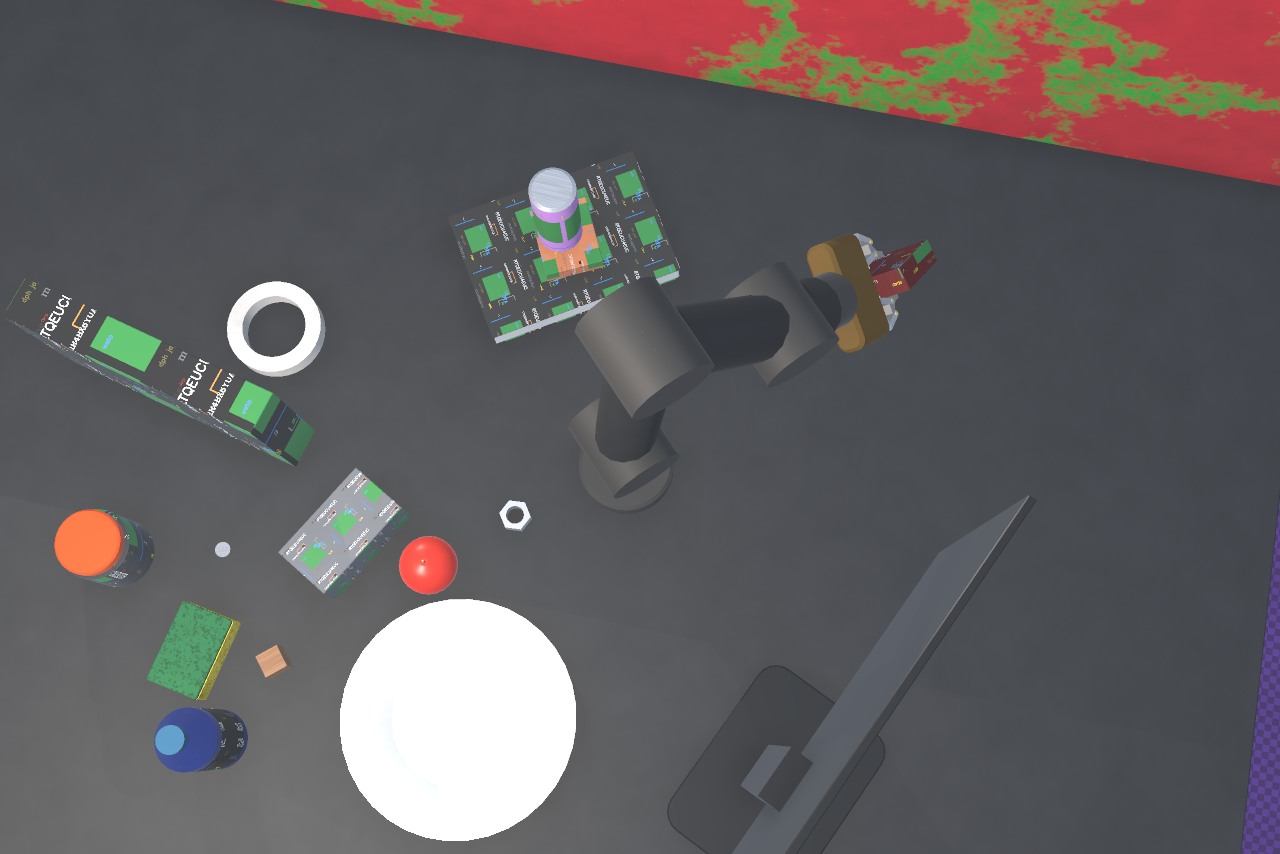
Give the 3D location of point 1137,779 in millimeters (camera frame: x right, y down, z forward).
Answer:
(560, 397, 1557)

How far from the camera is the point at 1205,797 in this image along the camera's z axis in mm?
1552

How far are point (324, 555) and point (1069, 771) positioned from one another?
0.875 metres

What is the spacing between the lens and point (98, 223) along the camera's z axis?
1.715 metres

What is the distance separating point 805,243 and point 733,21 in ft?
0.920

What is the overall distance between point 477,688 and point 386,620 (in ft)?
0.437

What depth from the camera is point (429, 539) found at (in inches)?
62.00

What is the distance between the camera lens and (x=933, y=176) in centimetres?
171.6

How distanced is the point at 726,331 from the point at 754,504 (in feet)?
1.433

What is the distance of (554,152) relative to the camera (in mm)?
1729

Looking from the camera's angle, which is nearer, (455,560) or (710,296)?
(455,560)

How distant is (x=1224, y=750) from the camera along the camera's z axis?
61.52 inches

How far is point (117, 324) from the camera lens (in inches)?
58.66

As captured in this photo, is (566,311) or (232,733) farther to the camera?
(566,311)

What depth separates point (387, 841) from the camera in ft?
5.090

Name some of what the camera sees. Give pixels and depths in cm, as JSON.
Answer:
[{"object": "box", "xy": [160, 371], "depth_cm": 147.8}, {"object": "sponge", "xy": [193, 651], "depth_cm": 156.1}]

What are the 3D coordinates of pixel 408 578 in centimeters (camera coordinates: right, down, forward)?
(-26.2, 17.1, 156.4)
